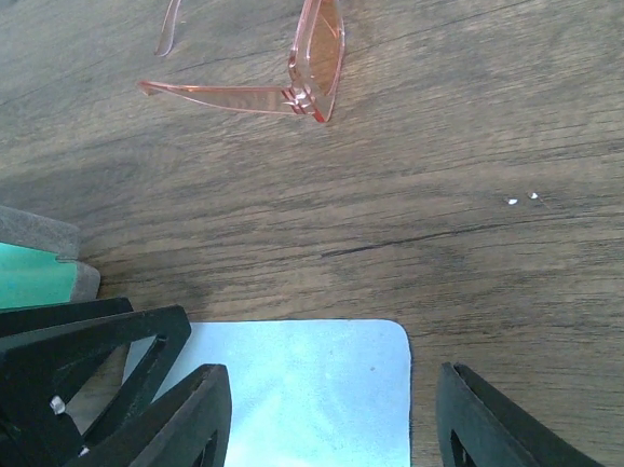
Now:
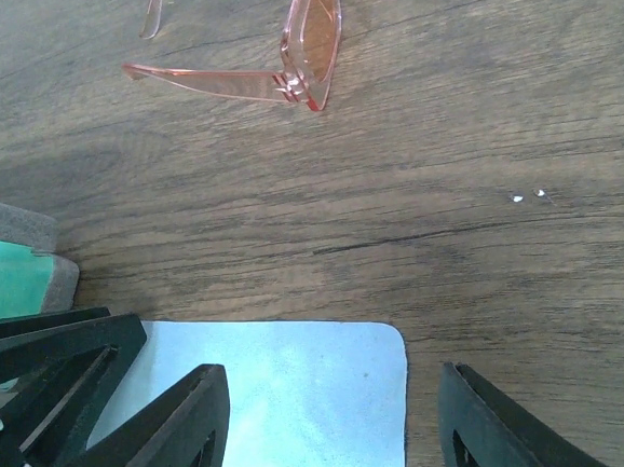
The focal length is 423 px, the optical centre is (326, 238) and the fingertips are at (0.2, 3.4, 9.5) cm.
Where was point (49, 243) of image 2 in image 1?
[73, 250]
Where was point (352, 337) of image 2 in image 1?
[359, 334]
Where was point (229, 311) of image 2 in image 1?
[242, 311]
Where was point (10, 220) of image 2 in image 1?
[38, 229]
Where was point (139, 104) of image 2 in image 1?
[155, 118]
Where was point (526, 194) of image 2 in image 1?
[520, 197]
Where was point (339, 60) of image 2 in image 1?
[343, 74]
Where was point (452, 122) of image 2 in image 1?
[451, 130]
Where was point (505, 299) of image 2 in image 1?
[502, 295]
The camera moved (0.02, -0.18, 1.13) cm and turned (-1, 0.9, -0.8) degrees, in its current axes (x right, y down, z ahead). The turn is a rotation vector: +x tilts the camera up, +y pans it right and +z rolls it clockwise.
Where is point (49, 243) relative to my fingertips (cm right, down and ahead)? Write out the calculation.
In image 1: (73, 250)
Lens distortion: small
Corrected for the turn = (73, 250) rotated by (1, -0.9, 0.8) degrees = (64, 239)
Shift in x = 64 − 49 = 15 px
Pixels from centre = 64 − 326 = -262 px
Depth = (focal length × move right − pixels from centre × move ahead) / shift = (423 × 0.02 − (-262) × 1.13) / 15 = (8.46 − (-296.06)) / 15 = 304.52 / 15 = 20.3 cm
Right of the camera ≈ -13.5 cm
Down from the camera ≈ 0.2 cm
From the fingertips = (right, down, depth) − fingertips = (-13.5, 0.2, 20.3) − (0.2, 3.4, 9.5) = (-13.7, -3.2, 10.8) cm
Between the fingers? no
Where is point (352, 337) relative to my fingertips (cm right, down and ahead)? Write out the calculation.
In image 1: (359, 334)
Lens distortion: small, but the shift is too small to rely on once the turn is undone
Estimated depth ≈ 16.1 cm
Right of the camera = (x − centre x) × depth / focal length = (352 − 326) × 16.1 / 423 = 1.0 cm
Down from the camera = (y − centre y) × depth / focal length = (337 − 238) × 16.1 / 423 = 3.8 cm
From the fingertips = (right, down, depth) − fingertips = (1.0, 3.8, 16.1) − (0.2, 3.4, 9.5) = (0.8, 0.4, 6.6) cm
Between the fingers? no
